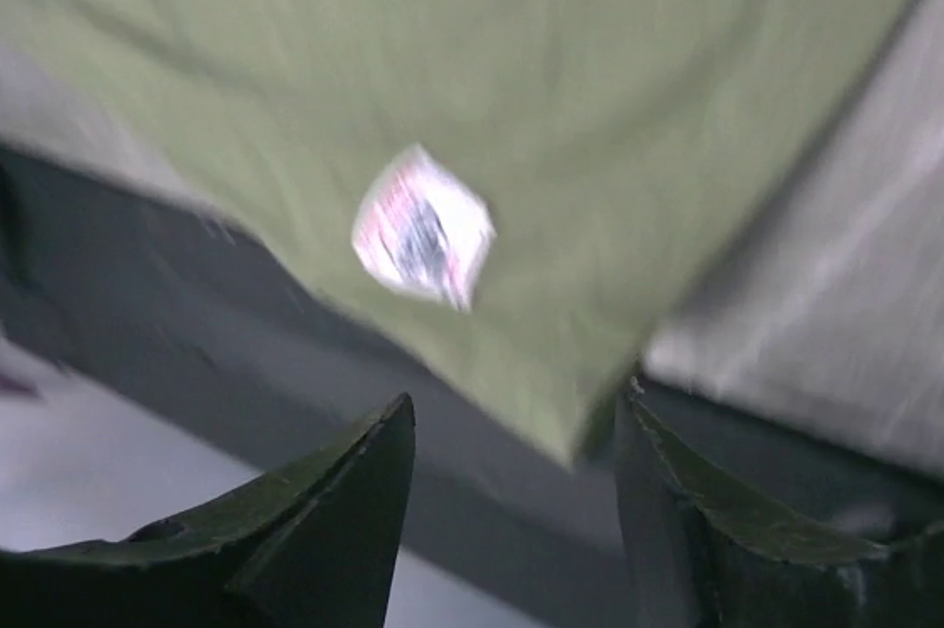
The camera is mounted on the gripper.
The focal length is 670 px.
To avoid a collision with the small white label, should the gripper sidestep left or right? Answer: right
camera frame: the location of the small white label at (423, 230) relative to the green cloth at (625, 86), as left/right, up/down, forward/back distances? (Unit: inches) Answer: left 2.2 inches; down 1.1 inches; forward 1.8 inches
